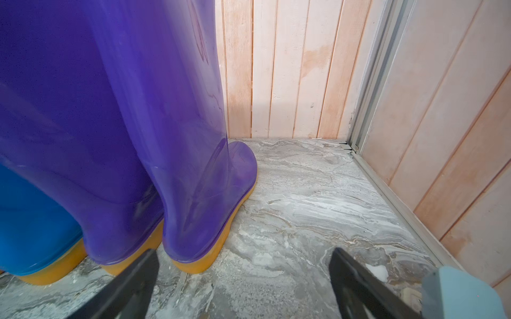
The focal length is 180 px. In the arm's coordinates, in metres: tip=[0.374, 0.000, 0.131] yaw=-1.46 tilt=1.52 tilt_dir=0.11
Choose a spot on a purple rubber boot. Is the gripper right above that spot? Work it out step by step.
Purple rubber boot: at (66, 145)
Going straight down, the gripper lands: below the picture
Offset right in the picture: about -0.135 m
Offset up in the picture: about 0.062 m
Picture right, in the arm's axes = (cos(yaw), sin(yaw)) = (cos(-1.46), sin(-1.46)) = (0.111, -0.994)
Picture up, in the arm's axes = (-sin(yaw), cos(yaw)) = (0.994, 0.111)
Move = offset right * picture right + offset up * picture up = -0.135 * (0.111, -0.994) + 0.062 * (0.994, 0.111) = (0.047, 0.141) m
Goal = tip + move = (0.374, 0.000) + (0.047, 0.141) = (0.421, 0.141) m
Distance to move = sqrt(0.047^2 + 0.141^2) = 0.149 m
Lined up (within 0.02 m)? 0.149 >= 0.02, so no
